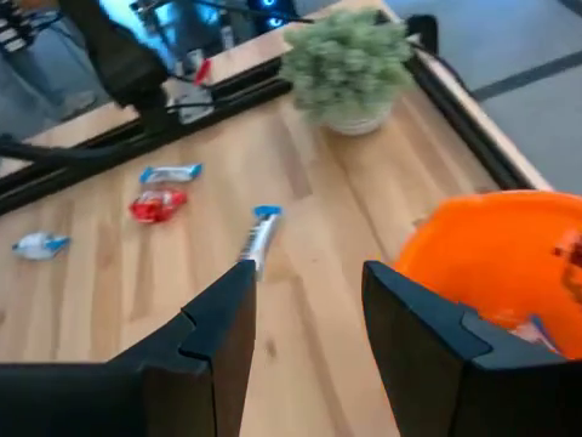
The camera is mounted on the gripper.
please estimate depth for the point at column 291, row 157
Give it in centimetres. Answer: 52.7 cm
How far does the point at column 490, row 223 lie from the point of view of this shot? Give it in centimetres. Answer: 27.6 cm
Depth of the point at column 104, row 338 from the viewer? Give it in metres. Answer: 0.453 m
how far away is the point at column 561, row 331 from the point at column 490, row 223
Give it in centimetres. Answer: 11.7 cm
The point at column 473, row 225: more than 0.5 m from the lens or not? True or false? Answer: False
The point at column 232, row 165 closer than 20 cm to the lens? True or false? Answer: False
